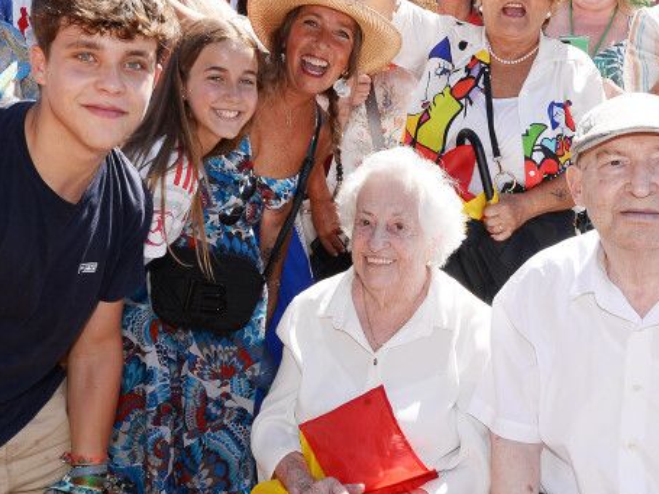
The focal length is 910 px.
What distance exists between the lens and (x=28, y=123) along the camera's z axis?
6.96 ft

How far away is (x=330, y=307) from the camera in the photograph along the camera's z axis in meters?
2.81

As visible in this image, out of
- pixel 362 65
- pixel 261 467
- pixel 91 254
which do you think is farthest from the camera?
pixel 362 65

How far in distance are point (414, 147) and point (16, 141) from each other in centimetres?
185

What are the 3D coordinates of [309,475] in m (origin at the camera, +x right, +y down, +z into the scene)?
(-0.06, 0.66, 2.60)

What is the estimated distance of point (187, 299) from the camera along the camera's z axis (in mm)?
2937

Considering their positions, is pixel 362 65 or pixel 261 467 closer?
pixel 261 467

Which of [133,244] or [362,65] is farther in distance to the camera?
[362,65]

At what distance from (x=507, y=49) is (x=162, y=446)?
1976mm

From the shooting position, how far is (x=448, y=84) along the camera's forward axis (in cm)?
357

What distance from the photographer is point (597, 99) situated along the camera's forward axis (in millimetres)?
3532

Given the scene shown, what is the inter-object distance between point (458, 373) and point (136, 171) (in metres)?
1.13

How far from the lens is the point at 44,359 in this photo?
91.6 inches

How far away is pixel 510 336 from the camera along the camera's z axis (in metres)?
2.32

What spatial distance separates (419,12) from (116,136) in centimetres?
214

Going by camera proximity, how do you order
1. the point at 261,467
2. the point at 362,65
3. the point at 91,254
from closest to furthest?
1. the point at 91,254
2. the point at 261,467
3. the point at 362,65

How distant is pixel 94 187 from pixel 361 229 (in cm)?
85

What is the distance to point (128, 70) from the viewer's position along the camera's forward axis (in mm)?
2121

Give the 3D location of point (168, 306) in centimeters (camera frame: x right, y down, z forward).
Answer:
(-52, 19, 294)

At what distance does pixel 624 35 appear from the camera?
4228mm

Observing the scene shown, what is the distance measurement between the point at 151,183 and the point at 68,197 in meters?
0.69

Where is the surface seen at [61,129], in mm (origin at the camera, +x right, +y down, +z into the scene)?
(-614, -268, 2088)
